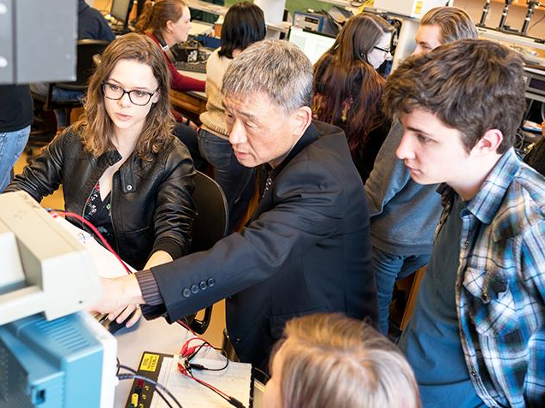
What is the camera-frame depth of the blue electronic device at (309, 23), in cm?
369.7
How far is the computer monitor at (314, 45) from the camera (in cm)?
356.8
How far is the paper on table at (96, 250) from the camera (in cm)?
155.8
